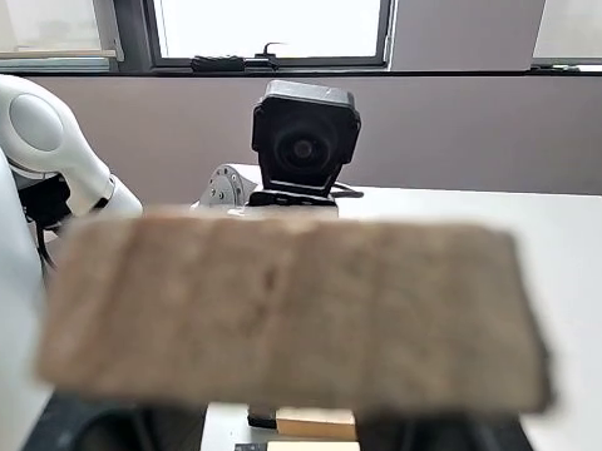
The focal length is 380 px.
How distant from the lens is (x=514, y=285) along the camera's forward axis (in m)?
0.06

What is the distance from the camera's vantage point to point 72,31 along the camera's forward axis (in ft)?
4.28

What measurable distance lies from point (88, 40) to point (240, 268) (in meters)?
1.59

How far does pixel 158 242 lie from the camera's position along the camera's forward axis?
64 mm

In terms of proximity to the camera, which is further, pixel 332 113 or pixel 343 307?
pixel 332 113

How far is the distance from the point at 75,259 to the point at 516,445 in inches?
2.80

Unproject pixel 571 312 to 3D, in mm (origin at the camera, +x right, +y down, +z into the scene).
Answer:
(342, 110, 492)

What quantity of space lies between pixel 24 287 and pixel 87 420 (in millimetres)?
226

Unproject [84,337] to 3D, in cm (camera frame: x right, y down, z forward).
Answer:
(-3.2, 1.7, 5.7)

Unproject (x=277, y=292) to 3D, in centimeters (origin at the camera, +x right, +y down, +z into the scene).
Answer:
(-0.4, 1.1, 6.3)

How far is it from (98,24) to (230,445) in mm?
1408

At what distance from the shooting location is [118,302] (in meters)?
0.06

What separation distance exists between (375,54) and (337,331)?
4.411ft

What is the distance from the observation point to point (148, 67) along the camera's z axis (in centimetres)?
130.4

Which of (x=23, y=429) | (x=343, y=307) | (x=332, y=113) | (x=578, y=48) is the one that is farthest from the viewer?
(x=578, y=48)

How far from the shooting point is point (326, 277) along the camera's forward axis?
0.07 metres

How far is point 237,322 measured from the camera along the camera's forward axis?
0.06 metres

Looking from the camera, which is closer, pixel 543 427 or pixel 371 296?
pixel 371 296

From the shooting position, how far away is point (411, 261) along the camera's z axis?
0.219 feet

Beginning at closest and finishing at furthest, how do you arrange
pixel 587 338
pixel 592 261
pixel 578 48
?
pixel 587 338
pixel 592 261
pixel 578 48

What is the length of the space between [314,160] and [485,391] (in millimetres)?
139

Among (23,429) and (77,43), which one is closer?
(23,429)

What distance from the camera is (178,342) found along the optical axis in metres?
0.06
